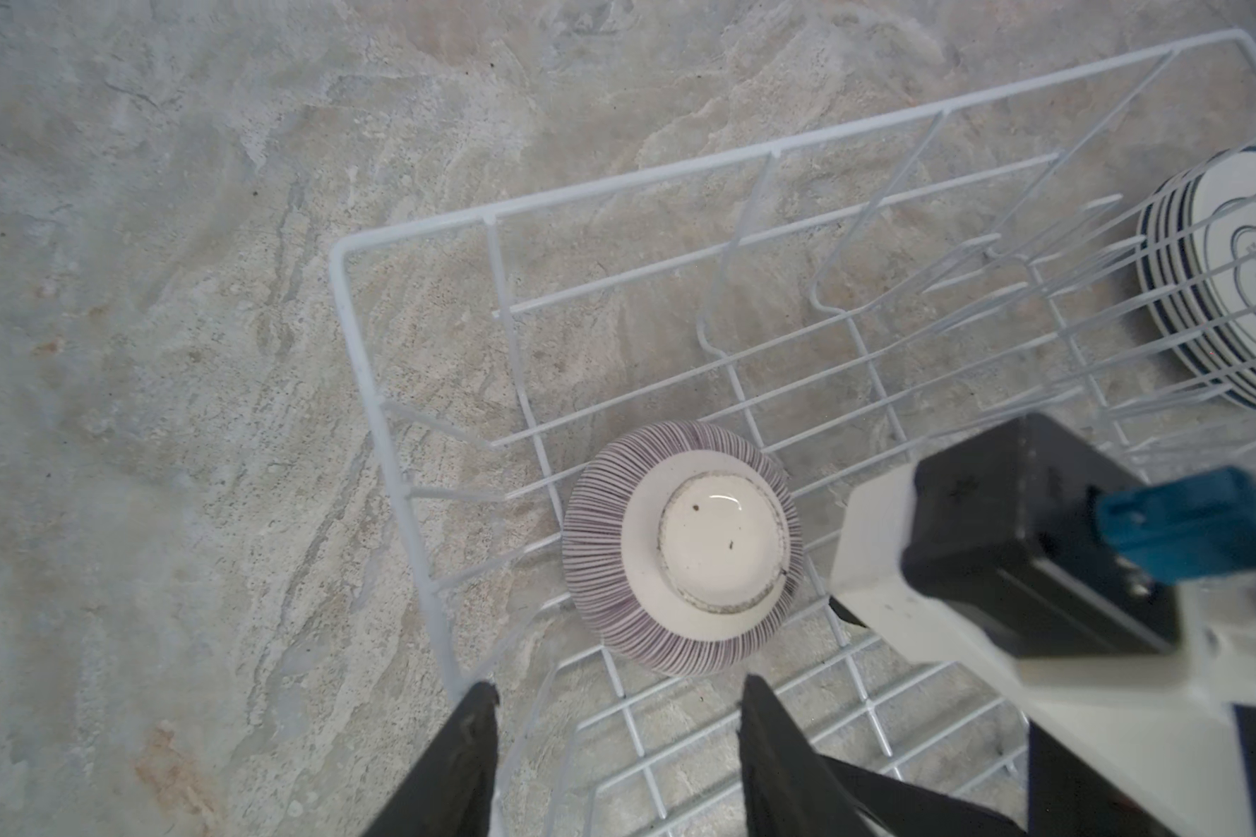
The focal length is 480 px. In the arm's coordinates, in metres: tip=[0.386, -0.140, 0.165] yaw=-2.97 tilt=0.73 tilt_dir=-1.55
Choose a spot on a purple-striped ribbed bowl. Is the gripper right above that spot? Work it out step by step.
Purple-striped ribbed bowl: at (680, 558)
Spot straight below the gripper: (566, 622)
Offset right in the image ~ 0.037 m
Offset up in the image ~ 0.028 m
Image right, in the arm's axes = (cos(yaw), sin(yaw)) = (cos(-2.97), sin(-2.97)) = (-0.985, -0.171)
Image up, in the arm's axes = (-sin(yaw), cos(yaw)) = (0.171, -0.985)
Move = offset right * image right + offset up * image up = 0.037 * (-0.985, -0.171) + 0.028 * (0.171, -0.985) = (-0.032, -0.034) m
Target = tip + move = (0.386, -0.140) + (-0.032, -0.034) = (0.354, -0.174) m
Length of the move = sqrt((-0.032)**2 + (-0.034)**2) = 0.047 m
Lined up (within 0.02 m)? 0.047 >= 0.02, so no
